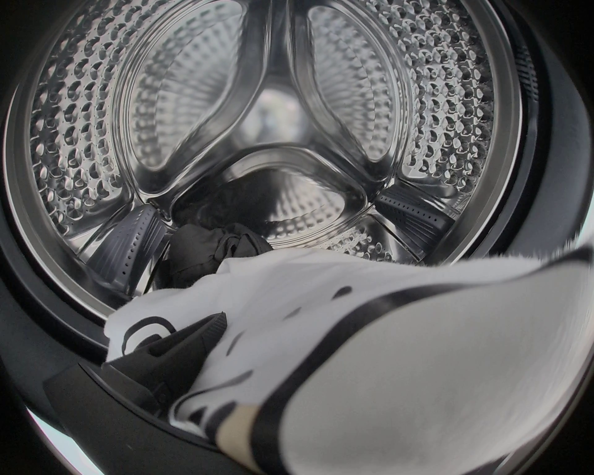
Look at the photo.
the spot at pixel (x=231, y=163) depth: 17.0cm.
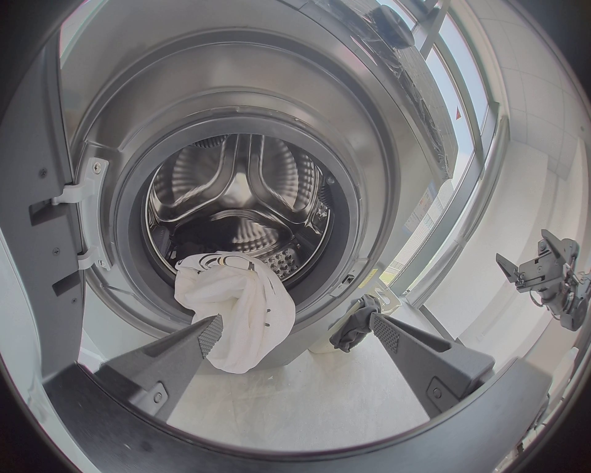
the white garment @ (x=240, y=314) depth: 17.9cm.
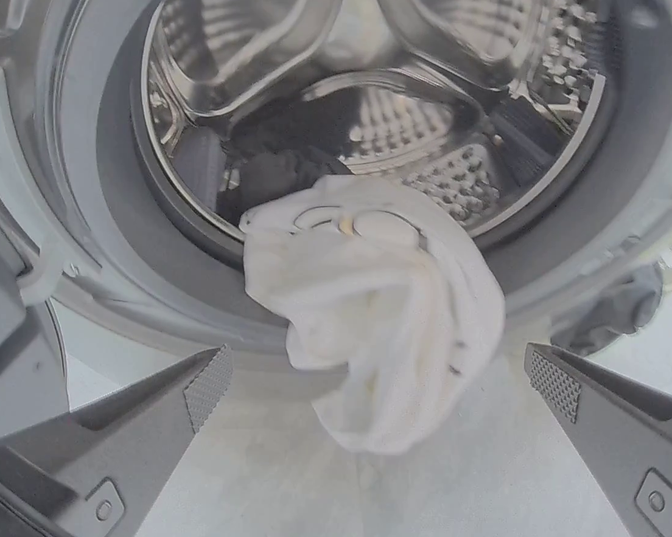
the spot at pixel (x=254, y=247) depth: 25.7cm.
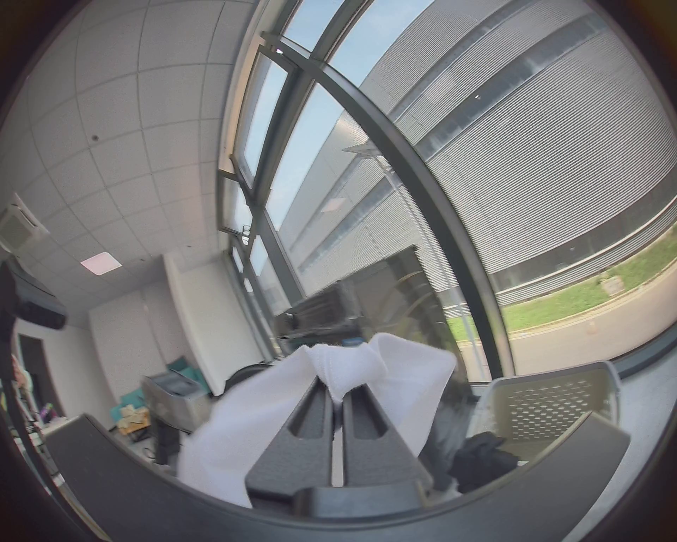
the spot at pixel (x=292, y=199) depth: 148.2cm.
